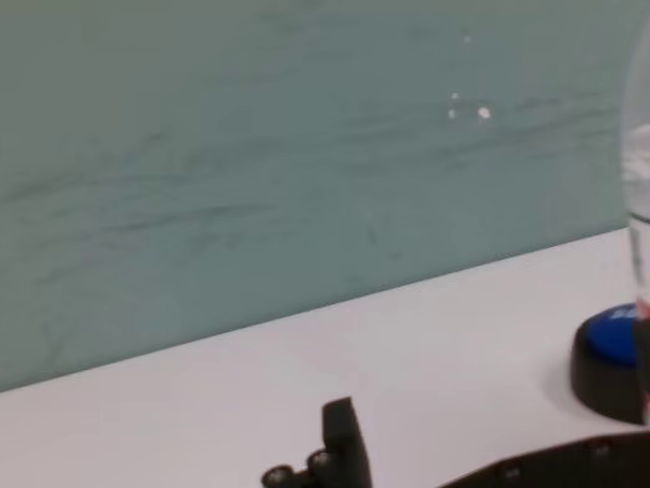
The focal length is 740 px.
Q: If I'm looking through this camera, how far away is the spot at pixel (424,248)? In m, please. Return JSON.
A: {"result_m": 0.605}
Q: Along the viewing direction, how far away is the spot at pixel (617,312)? In m, please. Return JSON.
A: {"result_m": 0.398}
Q: How much more depth does the spot at pixel (475,137) have than the spot at pixel (73,453)? In m, please. Return JSON.
A: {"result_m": 0.125}
